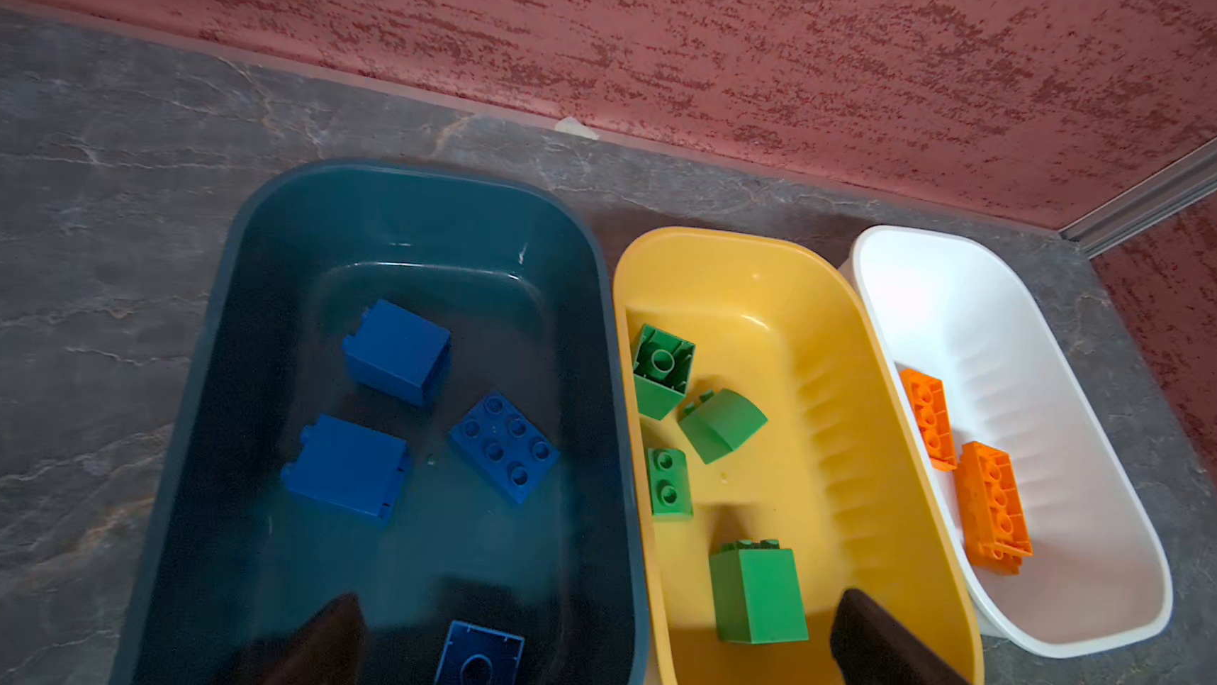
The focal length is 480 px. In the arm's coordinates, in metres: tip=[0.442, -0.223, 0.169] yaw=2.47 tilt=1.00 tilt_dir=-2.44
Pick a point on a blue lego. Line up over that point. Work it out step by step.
Blue lego: pixel (478, 667)
Where the gripper would land: (503, 628)
Error right in the picture ≈ -0.009 m
Error up in the picture ≈ -0.013 m
Picture right, in the arm's axes = (cos(yaw), sin(yaw)) = (cos(2.47), sin(2.47)) = (-0.783, 0.622)
Picture up, in the arm's axes = (-sin(yaw), cos(yaw)) = (-0.622, -0.783)
Move = error right × picture right + error up × picture up = -0.009 × (-0.783, 0.622) + (-0.013) × (-0.622, -0.783) = (0.015, 0.005) m
Target = tip + move = (0.442, -0.223) + (0.015, 0.005) = (0.457, -0.218) m
Length of the move = √(0.015² + 0.005²) = 0.016 m
Lined up to begin with (within 0.02 m)? 0.016 < 0.02, so yes
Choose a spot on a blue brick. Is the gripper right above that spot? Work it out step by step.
Blue brick: pixel (497, 437)
Where the gripper would land: (503, 628)
Error right in the picture ≈ -0.010 m
Error up in the picture ≈ 0.078 m
Picture right, in the arm's axes = (cos(yaw), sin(yaw)) = (cos(2.47), sin(2.47)) = (-0.783, 0.622)
Picture up, in the arm's axes = (-sin(yaw), cos(yaw)) = (-0.622, -0.783)
Move = error right × picture right + error up × picture up = -0.010 × (-0.783, 0.622) + 0.078 × (-0.622, -0.783) = (-0.041, -0.067) m
Target = tip + move = (0.442, -0.223) + (-0.041, -0.067) = (0.401, -0.290) m
Length of the move = √((-0.041)² + (-0.067)²) = 0.079 m
Lined up (within 0.02 m)? 0.079 ≥ 0.02, so no
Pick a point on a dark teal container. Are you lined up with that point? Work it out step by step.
Dark teal container: pixel (473, 251)
Where the gripper would land: (503, 628)
Error right in the picture ≈ -0.033 m
Error up in the picture ≈ 0.182 m
Picture right, in the arm's axes = (cos(yaw), sin(yaw)) = (cos(2.47), sin(2.47)) = (-0.783, 0.622)
Picture up, in the arm's axes = (-sin(yaw), cos(yaw)) = (-0.622, -0.783)
Move = error right × picture right + error up × picture up = -0.033 × (-0.783, 0.622) + 0.182 × (-0.622, -0.783) = (-0.087, -0.163) m
Target = tip + move = (0.442, -0.223) + (-0.087, -0.163) = (0.355, -0.386) m
Length of the move = √((-0.087)² + (-0.163)²) = 0.185 m
Lined up (within 0.02 m)? 0.185 ≥ 0.02, so no
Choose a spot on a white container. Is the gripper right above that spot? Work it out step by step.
White container: pixel (960, 325)
Where the gripper would land: (503, 628)
Error right in the picture ≈ 0.349 m
Error up in the picture ≈ 0.197 m
Picture right, in the arm's axes = (cos(yaw), sin(yaw)) = (cos(2.47), sin(2.47)) = (-0.783, 0.622)
Picture up, in the arm's axes = (-sin(yaw), cos(yaw)) = (-0.622, -0.783)
Move = error right × picture right + error up × picture up = 0.349 × (-0.783, 0.622) + 0.197 × (-0.622, -0.783) = (-0.396, 0.063) m
Target = tip + move = (0.442, -0.223) + (-0.396, 0.063) = (0.046, -0.160) m
Length of the move = √((-0.396)² + 0.063²) = 0.401 m
Lined up (within 0.02 m)? 0.401 ≥ 0.02, so no
